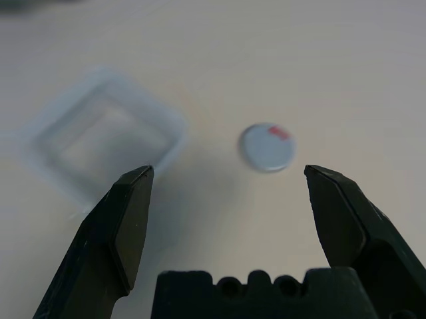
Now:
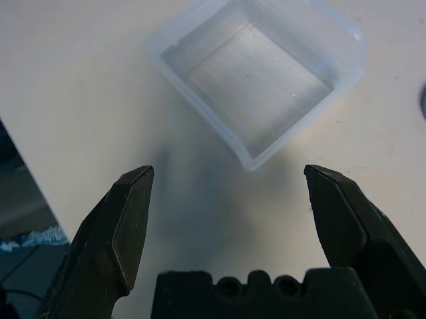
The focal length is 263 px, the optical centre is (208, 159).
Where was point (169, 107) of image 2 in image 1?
[42, 187]
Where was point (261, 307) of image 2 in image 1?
on the gripper
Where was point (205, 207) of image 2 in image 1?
hidden
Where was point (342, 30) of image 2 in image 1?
[177, 106]
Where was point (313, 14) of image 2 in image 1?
[155, 96]
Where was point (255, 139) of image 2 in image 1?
hidden
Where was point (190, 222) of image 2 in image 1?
hidden
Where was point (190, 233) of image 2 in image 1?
hidden
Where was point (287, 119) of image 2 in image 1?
hidden
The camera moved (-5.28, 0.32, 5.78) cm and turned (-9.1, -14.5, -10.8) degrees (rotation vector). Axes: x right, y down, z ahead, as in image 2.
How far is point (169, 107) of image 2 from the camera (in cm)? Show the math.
In image 1: (42, 187)
Lens distortion: small
With the camera's turn undone = (42, 187) rotated by (9.1, 14.5, 10.8) degrees = (125, 122)
Parallax in x = 125 − 169 = -44 px
Pixels from centre = 125 − 208 = -83 px
Depth = (focal length × move right − pixels from centre × move ahead) / parallax = (263 × (-5.28) − (-83) × 5.78) / (-44) = (-1388.64 − (-479.74)) / (-44) = -908.9 / (-44) = 20.7 cm
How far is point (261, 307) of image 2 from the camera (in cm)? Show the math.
In image 1: it moves with the camera, so can't triangulate
Depth ≈ 5.6 cm
